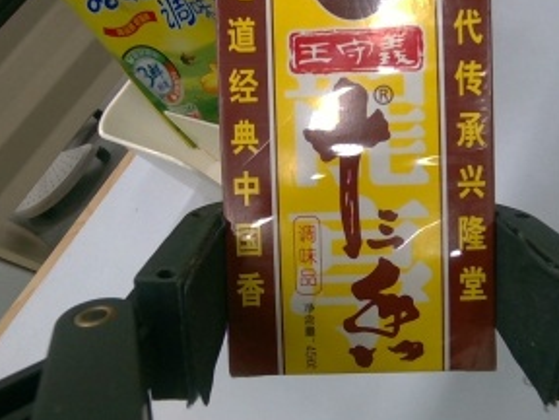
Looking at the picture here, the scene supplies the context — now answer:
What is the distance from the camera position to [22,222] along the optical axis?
69.96 inches

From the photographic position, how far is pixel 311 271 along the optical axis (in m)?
0.082

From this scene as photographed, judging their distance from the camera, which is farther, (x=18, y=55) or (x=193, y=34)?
(x=18, y=55)

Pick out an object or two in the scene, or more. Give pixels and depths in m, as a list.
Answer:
- yellow box [358,179]: 0.080 m

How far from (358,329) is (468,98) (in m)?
0.049

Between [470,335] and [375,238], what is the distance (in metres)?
0.027

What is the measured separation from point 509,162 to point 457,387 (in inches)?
4.73

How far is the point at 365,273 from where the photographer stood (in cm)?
8.0

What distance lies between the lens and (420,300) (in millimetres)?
79

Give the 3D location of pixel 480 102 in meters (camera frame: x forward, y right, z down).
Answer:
(0.076, 0.038, -0.020)

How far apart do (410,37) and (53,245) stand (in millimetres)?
1855

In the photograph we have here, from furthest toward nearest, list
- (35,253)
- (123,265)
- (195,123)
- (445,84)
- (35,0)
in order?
(35,253)
(35,0)
(123,265)
(195,123)
(445,84)

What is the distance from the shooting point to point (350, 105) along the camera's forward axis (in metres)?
0.079

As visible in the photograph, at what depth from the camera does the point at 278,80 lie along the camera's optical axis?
0.081m

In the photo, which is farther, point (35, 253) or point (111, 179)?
point (35, 253)

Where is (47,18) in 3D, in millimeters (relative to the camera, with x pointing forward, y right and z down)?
(1225, -646, -536)

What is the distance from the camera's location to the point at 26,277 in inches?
52.50

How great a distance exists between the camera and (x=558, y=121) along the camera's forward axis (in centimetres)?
21.4
